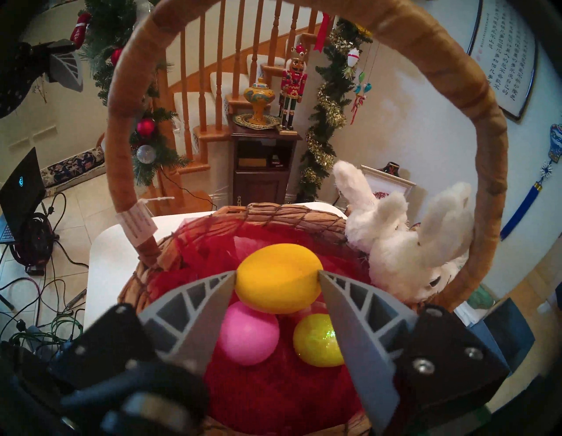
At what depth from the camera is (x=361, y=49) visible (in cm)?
88.3

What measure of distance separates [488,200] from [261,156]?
109.4 cm

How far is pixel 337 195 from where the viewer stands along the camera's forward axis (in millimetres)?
1455

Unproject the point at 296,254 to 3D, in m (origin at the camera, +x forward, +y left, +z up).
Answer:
(0.124, -0.011, -0.023)

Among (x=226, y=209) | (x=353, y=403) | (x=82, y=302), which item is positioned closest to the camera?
(x=353, y=403)

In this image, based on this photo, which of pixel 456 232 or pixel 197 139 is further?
pixel 197 139

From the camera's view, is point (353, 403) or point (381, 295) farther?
point (353, 403)

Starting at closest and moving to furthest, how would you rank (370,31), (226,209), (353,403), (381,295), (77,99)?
(370,31) → (381,295) → (353,403) → (226,209) → (77,99)

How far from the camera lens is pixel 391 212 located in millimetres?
145

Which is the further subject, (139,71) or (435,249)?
(435,249)

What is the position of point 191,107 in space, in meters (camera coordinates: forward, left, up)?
(1.150, 0.484, 0.614)

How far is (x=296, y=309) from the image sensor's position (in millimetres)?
117

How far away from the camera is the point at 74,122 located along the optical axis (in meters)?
1.510

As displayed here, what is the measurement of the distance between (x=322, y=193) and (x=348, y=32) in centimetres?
92.4

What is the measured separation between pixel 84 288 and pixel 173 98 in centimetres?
112.3

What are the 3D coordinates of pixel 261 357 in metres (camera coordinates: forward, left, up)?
(0.117, 0.009, -0.082)

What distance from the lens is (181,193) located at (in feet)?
3.926

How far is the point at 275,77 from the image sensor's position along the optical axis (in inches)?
41.73

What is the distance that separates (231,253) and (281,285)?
107 millimetres

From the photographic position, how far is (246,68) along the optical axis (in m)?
1.129

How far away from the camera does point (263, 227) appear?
0.737ft

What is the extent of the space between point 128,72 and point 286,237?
19.3 centimetres

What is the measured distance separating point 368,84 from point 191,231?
1055mm
